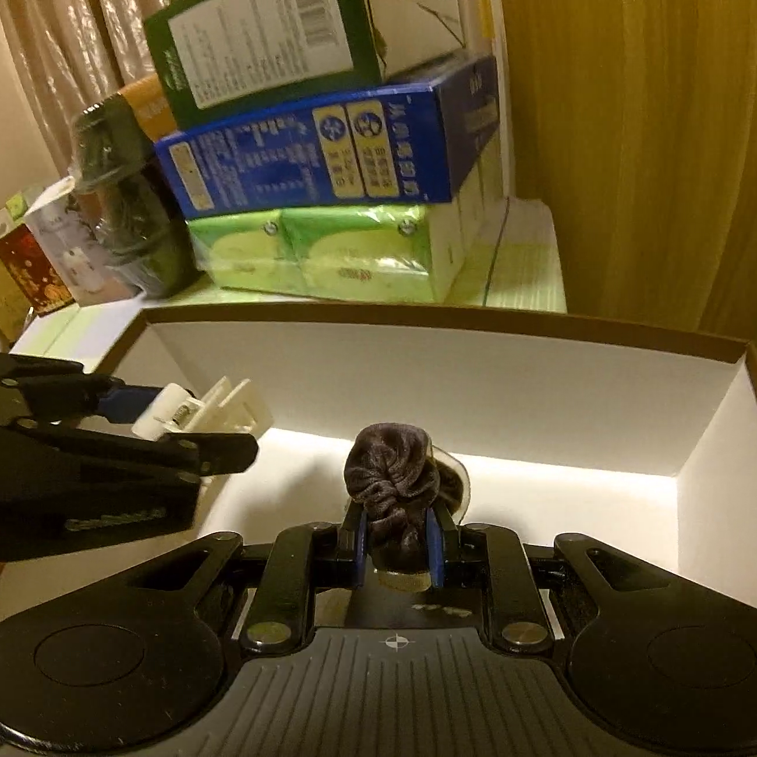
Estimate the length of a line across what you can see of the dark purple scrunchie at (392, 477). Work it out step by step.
True size ~ 3.7 cm
Edges: (375, 545), (404, 424)
Size in the image = sqrt((404 - 375)**2 + (545 - 424)**2) = 124 px
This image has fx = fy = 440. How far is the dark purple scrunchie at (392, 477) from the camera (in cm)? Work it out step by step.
Depth = focal length * true size / size in the image = 440 * 3.7 / 124 = 13.1 cm
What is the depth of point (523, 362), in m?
0.187
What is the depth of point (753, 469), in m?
0.127
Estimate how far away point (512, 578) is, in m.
0.072
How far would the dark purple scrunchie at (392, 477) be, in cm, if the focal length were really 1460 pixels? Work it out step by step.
Depth = focal length * true size / size in the image = 1460 * 3.7 / 124 = 43.6 cm
